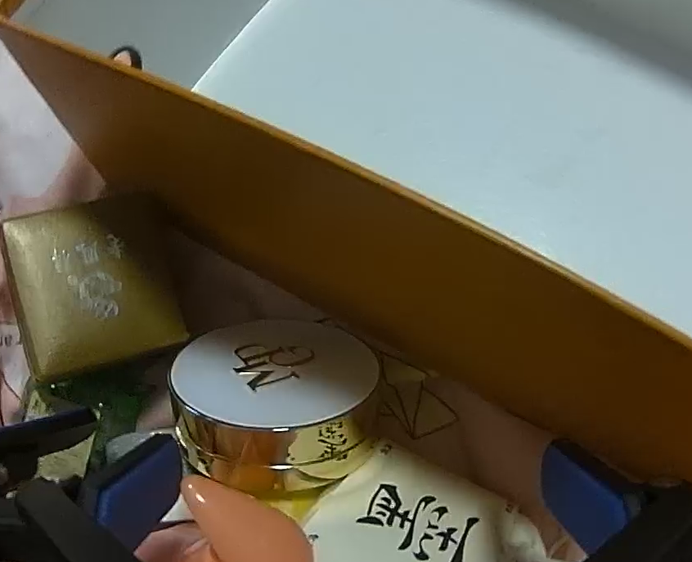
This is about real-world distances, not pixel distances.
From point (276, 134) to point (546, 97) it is 18.9 cm.
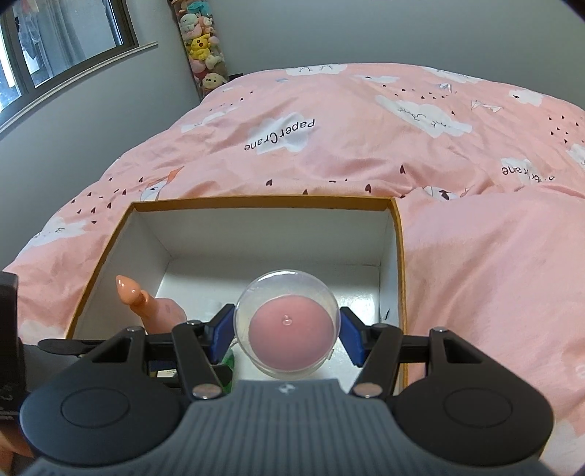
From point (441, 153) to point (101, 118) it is 162.4 cm.
